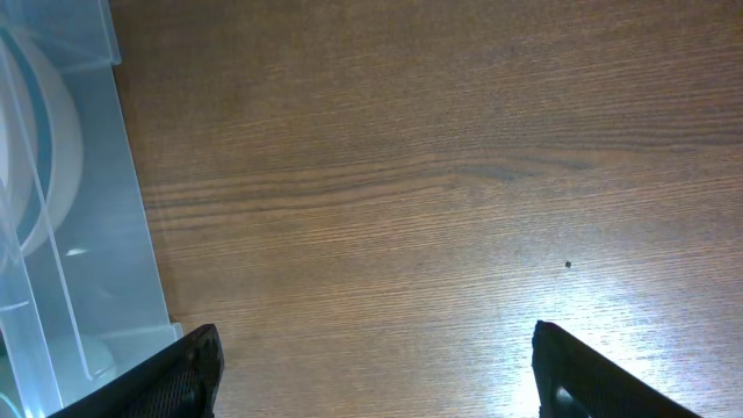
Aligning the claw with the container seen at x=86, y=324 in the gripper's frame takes 23.0 cm to the left and 14.1 cm down.
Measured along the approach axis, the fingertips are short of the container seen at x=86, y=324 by 16.3 cm.
